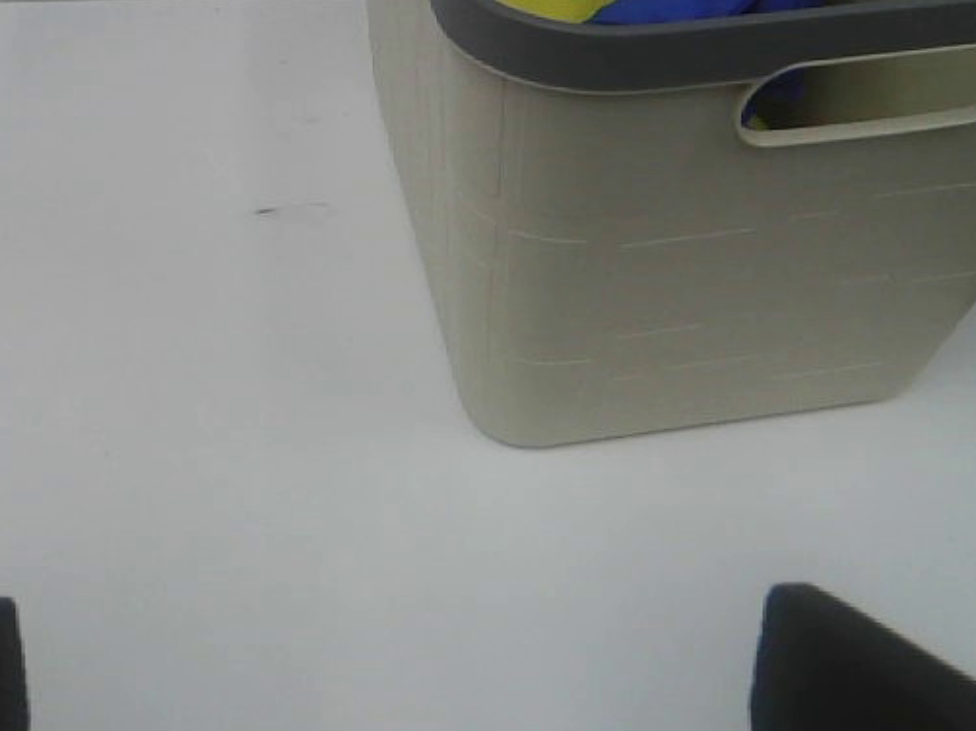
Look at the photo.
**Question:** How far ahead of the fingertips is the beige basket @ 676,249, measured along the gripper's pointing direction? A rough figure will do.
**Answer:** approximately 24 cm

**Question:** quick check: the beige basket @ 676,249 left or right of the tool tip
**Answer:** right

